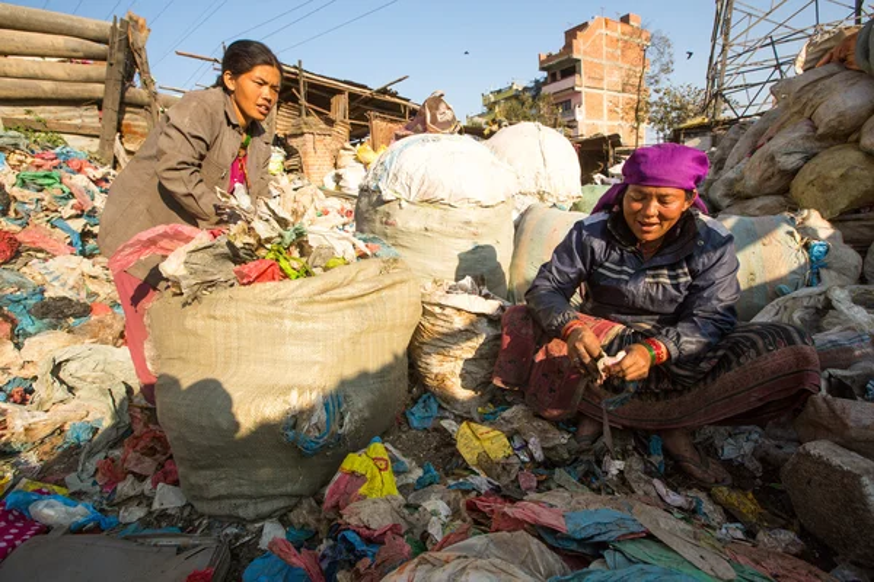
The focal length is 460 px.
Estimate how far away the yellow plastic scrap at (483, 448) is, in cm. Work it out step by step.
Endpoints: (455, 445), (511, 445)
True size ≈ 24.1 cm
Size in the image = 511 - 455 = 56 px
Distance from the camera = focal length × true size / size in the image = 460 × 24.1 / 56 = 198.0 cm
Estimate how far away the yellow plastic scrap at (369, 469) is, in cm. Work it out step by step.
Endpoints: (367, 445), (398, 495)
True size ≈ 21.6 cm
Size in the image = √((398 - 367)² + (495 - 445)²) = 59 px
Distance from the camera = focal length × true size / size in the image = 460 × 21.6 / 59 = 168.4 cm
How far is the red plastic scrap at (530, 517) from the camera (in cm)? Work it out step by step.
Endpoints: (502, 507), (566, 524)
True size ≈ 17.6 cm
Size in the image = √((566 - 502)² + (524 - 507)²) = 66 px
Distance from the camera = focal length × true size / size in the image = 460 × 17.6 / 66 = 122.7 cm
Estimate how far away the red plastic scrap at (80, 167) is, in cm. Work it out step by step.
Endpoints: (66, 162), (95, 169)
True size ≈ 35.2 cm
Size in the image = √((95 - 66)² + (169 - 162)²) = 30 px
Distance from the camera = focal length × true size / size in the image = 460 × 35.2 / 30 = 539.7 cm
